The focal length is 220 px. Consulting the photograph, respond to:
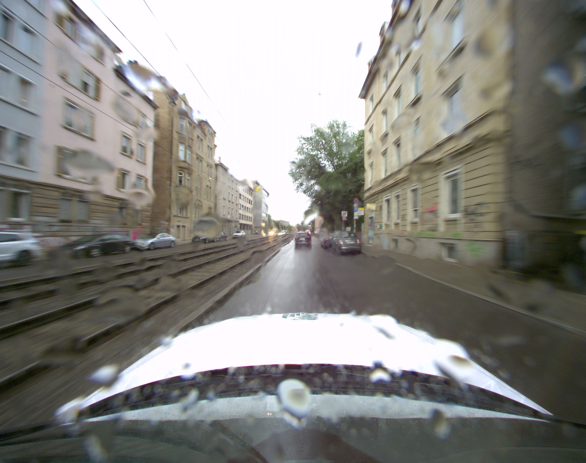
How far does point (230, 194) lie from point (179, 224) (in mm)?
22634

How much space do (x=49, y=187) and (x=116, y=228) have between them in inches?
239

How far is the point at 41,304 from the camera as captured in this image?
460 centimetres

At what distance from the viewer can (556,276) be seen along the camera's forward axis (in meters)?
6.26

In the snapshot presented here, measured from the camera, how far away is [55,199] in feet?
47.9

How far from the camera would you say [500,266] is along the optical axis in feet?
23.7

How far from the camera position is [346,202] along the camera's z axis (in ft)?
86.3

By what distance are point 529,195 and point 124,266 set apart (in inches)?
597

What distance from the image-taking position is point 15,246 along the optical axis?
32.0ft

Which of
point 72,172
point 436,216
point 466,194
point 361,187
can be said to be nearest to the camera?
point 466,194

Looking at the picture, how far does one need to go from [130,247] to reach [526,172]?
865 inches

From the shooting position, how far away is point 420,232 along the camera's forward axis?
11571 mm

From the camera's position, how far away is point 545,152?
7264 millimetres

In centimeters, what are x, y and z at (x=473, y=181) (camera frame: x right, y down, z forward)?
(642, -173, 797)

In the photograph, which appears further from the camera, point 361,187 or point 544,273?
point 361,187

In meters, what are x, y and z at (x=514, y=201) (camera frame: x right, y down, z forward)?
(7.13, -0.92, 7.20)

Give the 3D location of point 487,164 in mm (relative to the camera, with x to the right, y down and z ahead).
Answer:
(6437, -2192, 7409)

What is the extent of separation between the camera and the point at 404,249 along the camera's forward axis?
13.1 meters

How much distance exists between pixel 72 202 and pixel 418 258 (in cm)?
2287

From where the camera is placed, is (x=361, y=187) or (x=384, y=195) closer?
(x=384, y=195)

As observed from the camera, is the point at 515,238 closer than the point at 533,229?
No

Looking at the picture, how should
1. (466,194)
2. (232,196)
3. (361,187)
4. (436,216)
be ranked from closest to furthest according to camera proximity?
(466,194), (436,216), (361,187), (232,196)

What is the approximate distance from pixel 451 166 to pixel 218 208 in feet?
136
